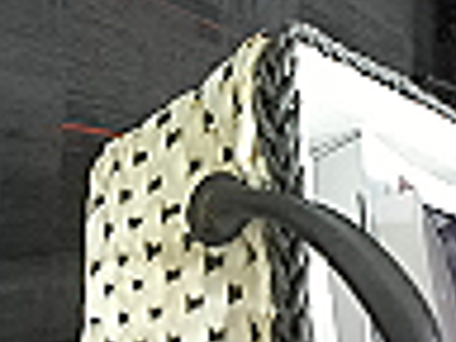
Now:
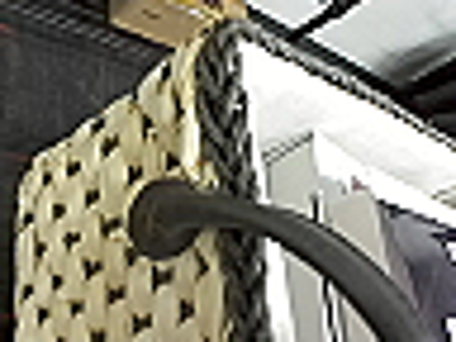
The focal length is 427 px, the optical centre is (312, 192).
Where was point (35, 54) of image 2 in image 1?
out of view
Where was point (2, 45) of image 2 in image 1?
out of view
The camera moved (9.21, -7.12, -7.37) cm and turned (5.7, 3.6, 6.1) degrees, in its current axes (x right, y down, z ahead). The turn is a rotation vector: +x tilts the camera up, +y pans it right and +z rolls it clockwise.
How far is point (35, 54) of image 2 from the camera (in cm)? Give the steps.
Same point in image 1: out of view, so can't triangulate
Estimated depth ≈ 97.2 cm
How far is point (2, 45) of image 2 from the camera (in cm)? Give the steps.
Same point in image 1: out of view, so can't triangulate
Estimated depth ≈ 92.3 cm
